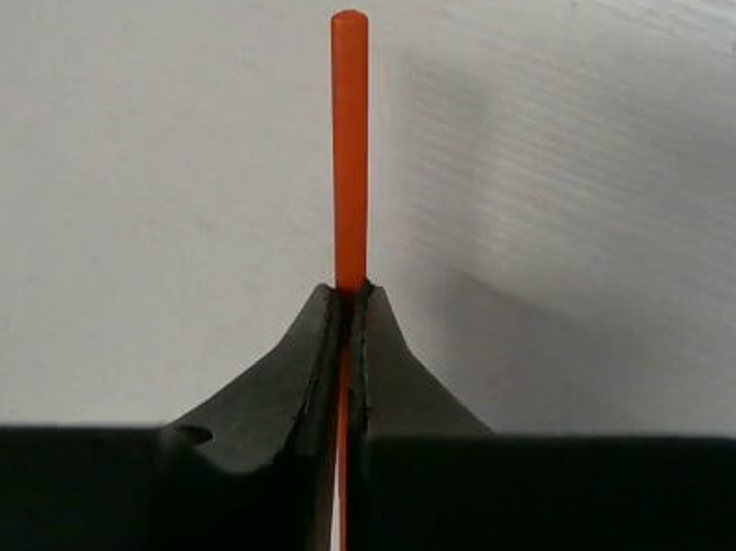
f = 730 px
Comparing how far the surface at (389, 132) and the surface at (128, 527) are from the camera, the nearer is the surface at (128, 527).
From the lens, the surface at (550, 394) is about 19.1 cm away.
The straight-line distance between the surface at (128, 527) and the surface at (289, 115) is 17.7 cm.
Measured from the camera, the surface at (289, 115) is 20.1 cm away.
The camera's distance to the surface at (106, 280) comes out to 25.0 cm.
